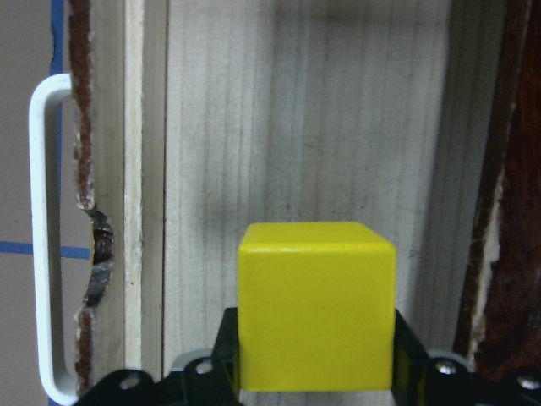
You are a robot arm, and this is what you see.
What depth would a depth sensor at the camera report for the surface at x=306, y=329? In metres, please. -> 0.12 metres
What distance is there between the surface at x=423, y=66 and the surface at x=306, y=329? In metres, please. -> 0.16 metres
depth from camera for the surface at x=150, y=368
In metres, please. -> 0.21 metres
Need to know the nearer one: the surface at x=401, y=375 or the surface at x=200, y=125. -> The surface at x=401, y=375
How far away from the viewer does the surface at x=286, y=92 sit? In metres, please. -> 0.21 metres
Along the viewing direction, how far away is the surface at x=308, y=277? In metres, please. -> 0.12 metres
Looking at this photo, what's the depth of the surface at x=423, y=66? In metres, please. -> 0.21 metres
